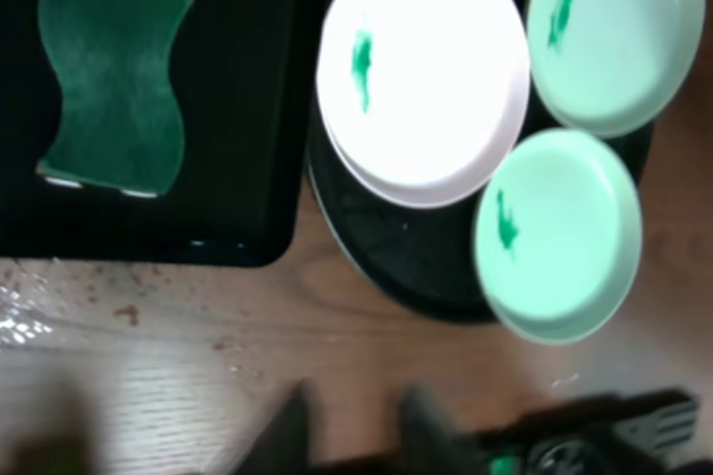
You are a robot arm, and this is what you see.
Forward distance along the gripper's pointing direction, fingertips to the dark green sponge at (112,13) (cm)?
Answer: Approx. 21.4 cm.
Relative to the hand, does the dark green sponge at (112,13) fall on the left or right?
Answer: Left, that's it.
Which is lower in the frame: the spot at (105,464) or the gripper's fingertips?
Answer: In the frame, the spot at (105,464) appears lower than the gripper's fingertips.
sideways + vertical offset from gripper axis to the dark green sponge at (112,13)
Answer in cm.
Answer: Go 12.6 cm to the left and 5.6 cm up.
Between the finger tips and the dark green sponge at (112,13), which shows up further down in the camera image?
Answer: In the camera image, the finger tips appear further down.
